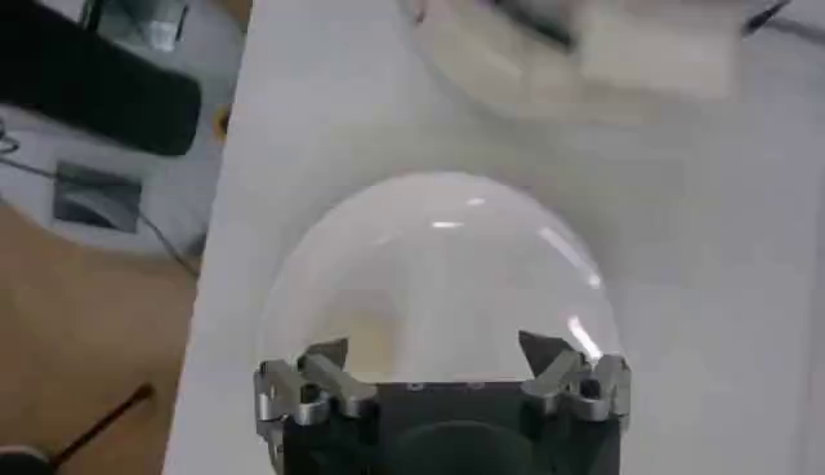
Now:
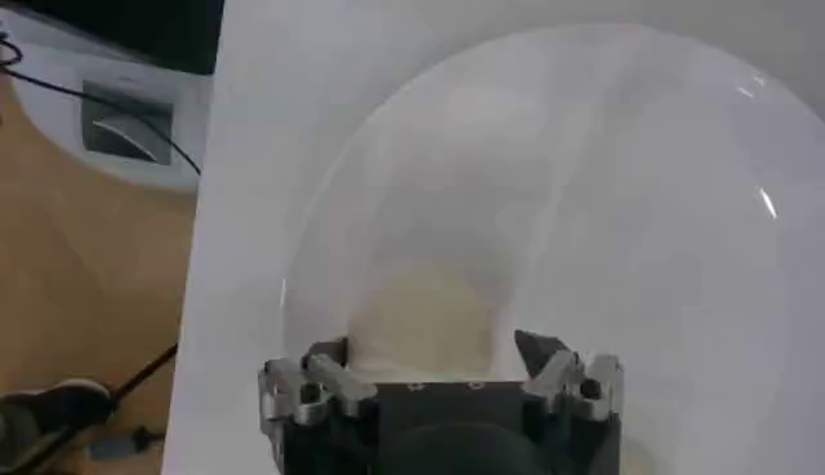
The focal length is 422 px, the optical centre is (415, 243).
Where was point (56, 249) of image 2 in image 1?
[2, 313]
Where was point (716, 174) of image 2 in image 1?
[516, 250]
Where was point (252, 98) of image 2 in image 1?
[239, 208]
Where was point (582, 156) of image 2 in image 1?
[440, 241]
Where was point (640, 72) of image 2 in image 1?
[467, 196]
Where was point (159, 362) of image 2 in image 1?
[109, 419]
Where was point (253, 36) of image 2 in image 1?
[240, 171]
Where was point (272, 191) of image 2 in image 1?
[251, 266]
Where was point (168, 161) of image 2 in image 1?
[133, 230]
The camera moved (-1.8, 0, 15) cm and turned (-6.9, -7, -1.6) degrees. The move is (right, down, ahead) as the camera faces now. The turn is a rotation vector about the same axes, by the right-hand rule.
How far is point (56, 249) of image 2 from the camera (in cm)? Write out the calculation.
In image 1: (2, 313)
Lens distortion: small
Without the rotation = (2, 313) rotated by (6.9, 7, 1.6) degrees = (95, 248)
Parallax in x = 95 - 56 = 39 px
Pixels from centre = 95 - 415 = -320 px
Depth = (focal length * move right - pixels from centre * move ahead) / parallax = (422 * (-1.8) - (-320) * 15) / 39 = (-759.6 - (-4800)) / 39 = 4040.4 / 39 = 103.6 cm
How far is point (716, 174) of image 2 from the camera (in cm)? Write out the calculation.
In image 1: (516, 250)
Lens distortion: small
Without the rotation = (516, 250) rotated by (6.9, 7, 1.6) degrees = (574, 202)
Parallax in x = 574 - 716 = -142 px
Pixels from centre = 574 - 415 = 159 px
Depth = (focal length * move right - pixels from centre * move ahead) / parallax = (422 * (-1.8) - 159 * 15) / (-142) = (-759.6 - 2385) / (-142) = -3144.6 / (-142) = 22.1 cm
